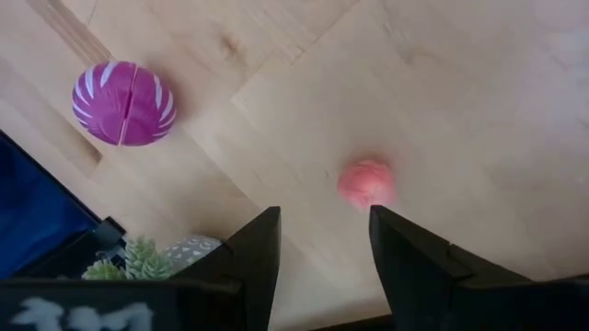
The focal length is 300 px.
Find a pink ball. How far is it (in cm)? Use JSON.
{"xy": [365, 183], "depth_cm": 16.2}
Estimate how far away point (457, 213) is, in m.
0.17
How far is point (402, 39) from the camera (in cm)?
13.7
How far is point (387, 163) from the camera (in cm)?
17.1
